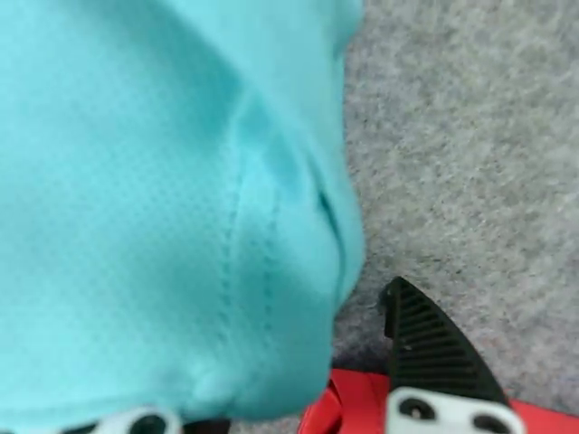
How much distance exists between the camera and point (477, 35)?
0.324 feet

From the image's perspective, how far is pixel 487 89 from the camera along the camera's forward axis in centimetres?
10.3

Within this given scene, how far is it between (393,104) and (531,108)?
0.035 meters

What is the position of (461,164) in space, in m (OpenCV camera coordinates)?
(0.048, -0.013, 0.109)

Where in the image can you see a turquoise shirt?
[163, 199]

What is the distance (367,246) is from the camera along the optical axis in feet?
0.380

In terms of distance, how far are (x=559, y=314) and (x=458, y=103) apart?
0.072m

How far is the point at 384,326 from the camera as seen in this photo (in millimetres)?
112

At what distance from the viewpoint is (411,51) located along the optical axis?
10.0 centimetres

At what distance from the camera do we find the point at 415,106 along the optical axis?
0.104 m

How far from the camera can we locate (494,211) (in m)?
0.113

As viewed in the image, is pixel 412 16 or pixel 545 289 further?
pixel 545 289

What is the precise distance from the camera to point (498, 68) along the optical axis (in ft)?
0.332

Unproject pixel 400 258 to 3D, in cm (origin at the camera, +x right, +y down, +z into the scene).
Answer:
(3.4, 1.3, 11.7)

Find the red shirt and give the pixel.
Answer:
(348, 407)

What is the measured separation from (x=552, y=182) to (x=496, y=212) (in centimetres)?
1.6

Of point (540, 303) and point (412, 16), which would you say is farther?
point (540, 303)

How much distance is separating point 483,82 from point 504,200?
0.032 metres
